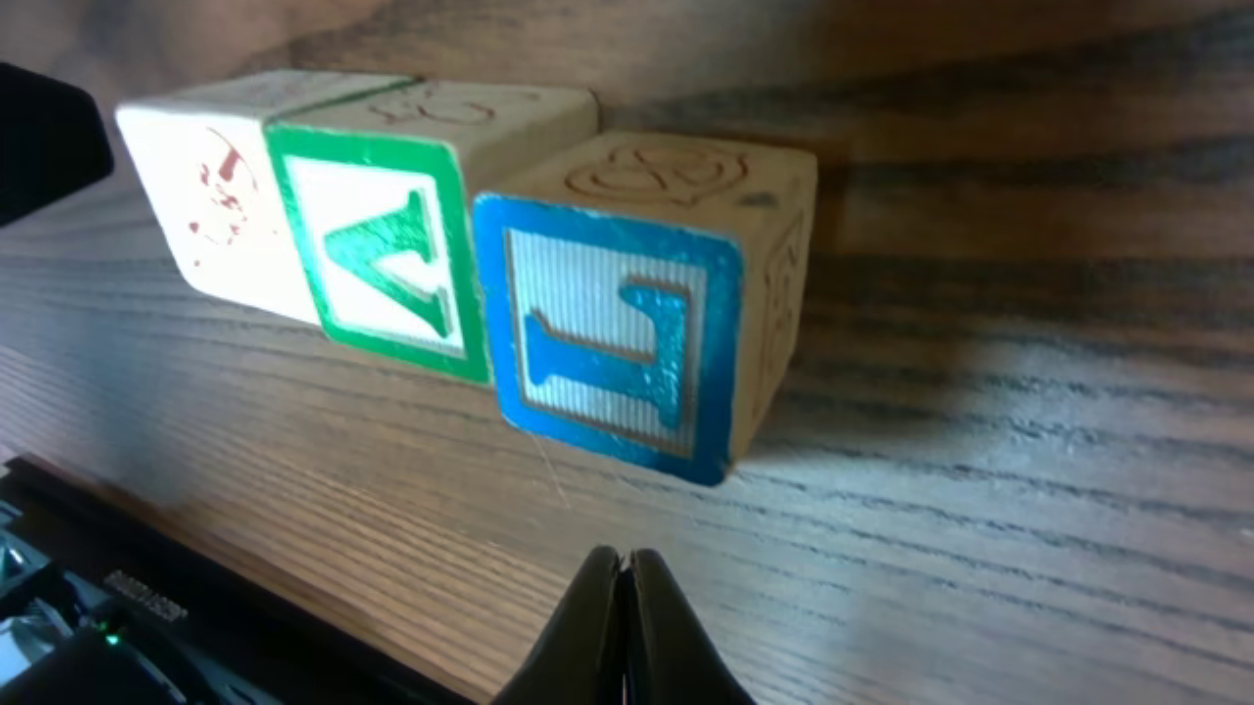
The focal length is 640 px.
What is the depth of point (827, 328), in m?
0.088
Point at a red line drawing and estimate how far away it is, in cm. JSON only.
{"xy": [647, 173], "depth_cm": 7.0}
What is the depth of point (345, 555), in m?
0.196
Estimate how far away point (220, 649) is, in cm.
22.4
